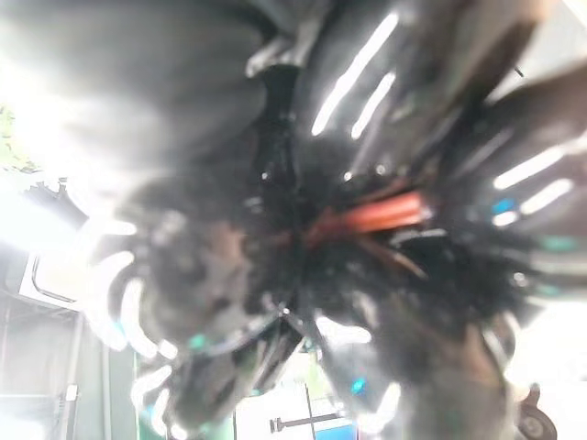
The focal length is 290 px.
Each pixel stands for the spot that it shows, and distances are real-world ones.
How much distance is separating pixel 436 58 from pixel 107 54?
0.046 meters

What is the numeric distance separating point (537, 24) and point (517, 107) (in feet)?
0.037

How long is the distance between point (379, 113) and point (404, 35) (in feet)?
0.035

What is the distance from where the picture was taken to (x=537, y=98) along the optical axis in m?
0.044

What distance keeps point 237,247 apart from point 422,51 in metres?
0.044

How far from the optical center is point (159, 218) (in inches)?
2.13

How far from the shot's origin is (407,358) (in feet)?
0.166

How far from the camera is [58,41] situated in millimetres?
36

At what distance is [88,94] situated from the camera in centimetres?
4.0

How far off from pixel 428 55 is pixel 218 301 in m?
0.054

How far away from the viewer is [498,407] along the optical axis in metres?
0.050

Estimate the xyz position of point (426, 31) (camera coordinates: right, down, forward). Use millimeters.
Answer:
(21, -29, 41)

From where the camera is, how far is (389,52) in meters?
0.043

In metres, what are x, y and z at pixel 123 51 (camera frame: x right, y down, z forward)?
(-0.020, -0.024, 0.038)

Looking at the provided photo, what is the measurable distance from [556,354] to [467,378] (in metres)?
0.024

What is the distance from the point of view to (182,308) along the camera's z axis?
56 millimetres

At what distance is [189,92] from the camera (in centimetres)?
4.4

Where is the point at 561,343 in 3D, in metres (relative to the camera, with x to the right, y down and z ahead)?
(0.053, 0.020, 0.054)
